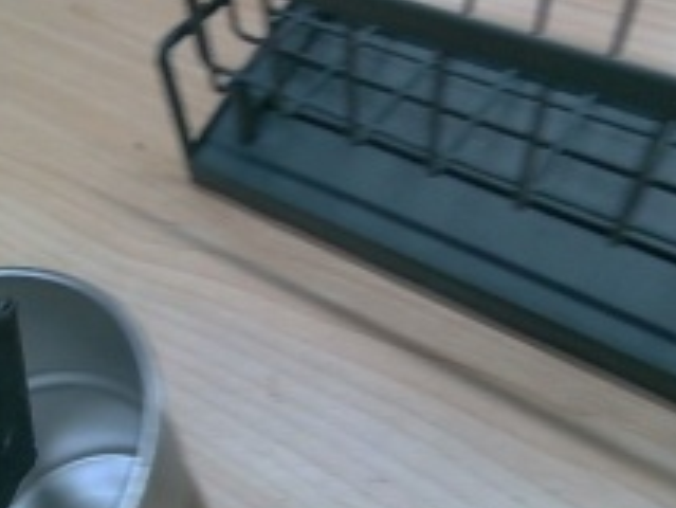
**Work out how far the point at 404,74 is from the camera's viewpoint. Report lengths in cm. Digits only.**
26.5

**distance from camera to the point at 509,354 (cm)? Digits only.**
22.1

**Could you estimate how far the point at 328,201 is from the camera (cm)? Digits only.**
24.5

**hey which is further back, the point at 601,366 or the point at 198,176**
point at 198,176

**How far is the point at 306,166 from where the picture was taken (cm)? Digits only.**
25.3

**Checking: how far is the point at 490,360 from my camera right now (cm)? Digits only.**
22.0

